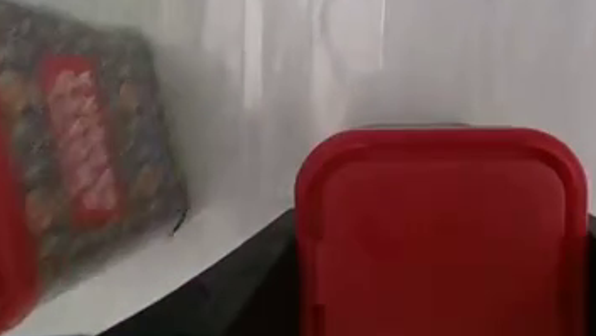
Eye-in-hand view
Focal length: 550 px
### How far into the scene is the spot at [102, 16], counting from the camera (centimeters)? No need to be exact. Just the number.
18

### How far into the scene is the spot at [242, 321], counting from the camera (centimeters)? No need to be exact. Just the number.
7

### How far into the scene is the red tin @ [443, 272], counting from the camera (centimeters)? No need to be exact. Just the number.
8

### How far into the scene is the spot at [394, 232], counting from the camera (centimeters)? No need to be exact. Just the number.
8

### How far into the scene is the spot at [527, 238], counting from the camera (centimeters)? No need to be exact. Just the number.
8

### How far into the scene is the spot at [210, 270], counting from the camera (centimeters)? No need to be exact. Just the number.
8

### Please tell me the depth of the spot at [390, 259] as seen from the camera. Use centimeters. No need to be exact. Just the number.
8

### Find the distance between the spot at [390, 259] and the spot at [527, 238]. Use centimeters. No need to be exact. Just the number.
2

